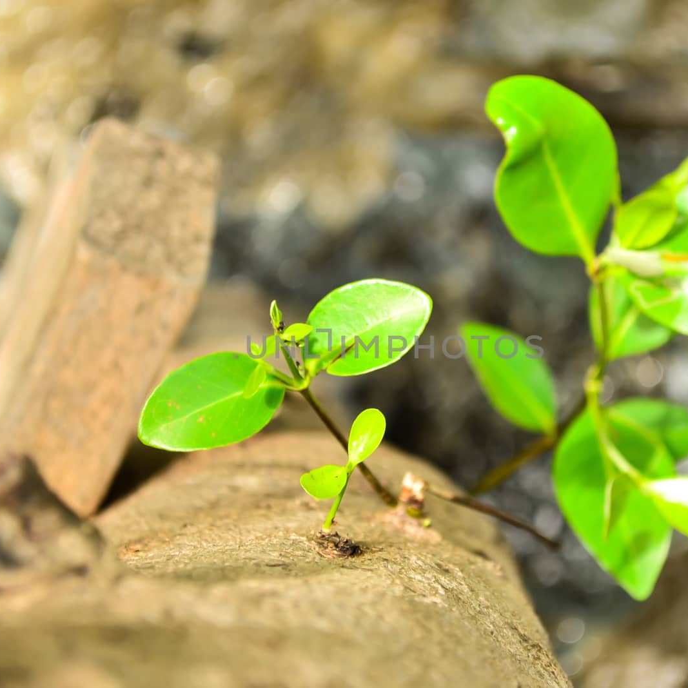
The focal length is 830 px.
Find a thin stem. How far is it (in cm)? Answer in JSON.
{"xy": [597, 387], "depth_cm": 27.4}
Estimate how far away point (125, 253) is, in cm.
24.2
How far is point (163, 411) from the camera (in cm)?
19.8
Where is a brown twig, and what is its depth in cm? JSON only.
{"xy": [491, 512], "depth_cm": 26.2}
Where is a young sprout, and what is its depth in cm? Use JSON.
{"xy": [341, 474], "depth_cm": 20.0}
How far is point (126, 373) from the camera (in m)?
0.258
